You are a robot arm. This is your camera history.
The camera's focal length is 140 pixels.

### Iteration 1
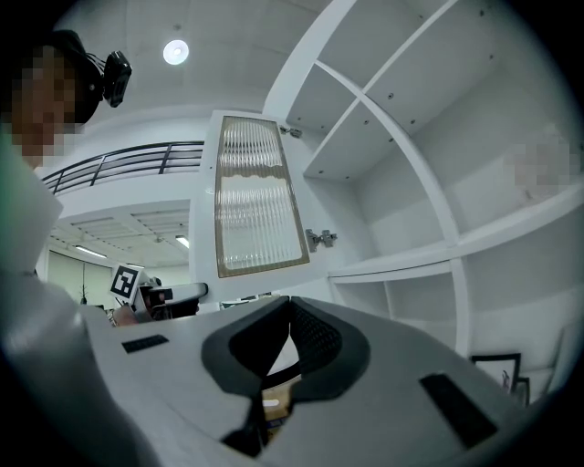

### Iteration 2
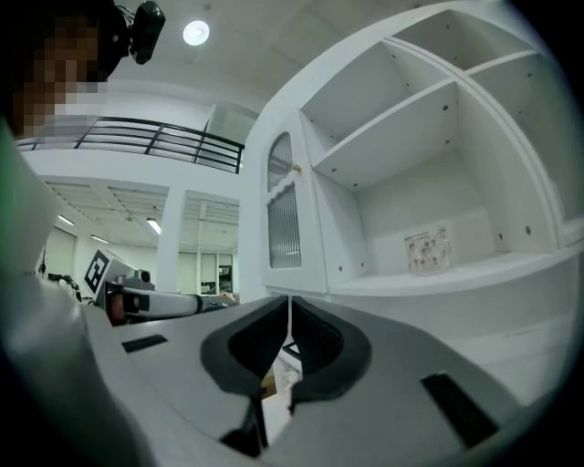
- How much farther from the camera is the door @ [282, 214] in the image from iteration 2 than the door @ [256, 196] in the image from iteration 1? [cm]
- 10.1 cm
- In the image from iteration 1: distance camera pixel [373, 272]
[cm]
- Approx. 22.8 cm
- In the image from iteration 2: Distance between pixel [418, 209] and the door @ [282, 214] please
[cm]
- Approx. 42.2 cm
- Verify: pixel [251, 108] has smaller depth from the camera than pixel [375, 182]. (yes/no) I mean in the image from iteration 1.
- No
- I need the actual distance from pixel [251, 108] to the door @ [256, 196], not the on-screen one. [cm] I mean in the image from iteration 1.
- Approx. 344.1 cm
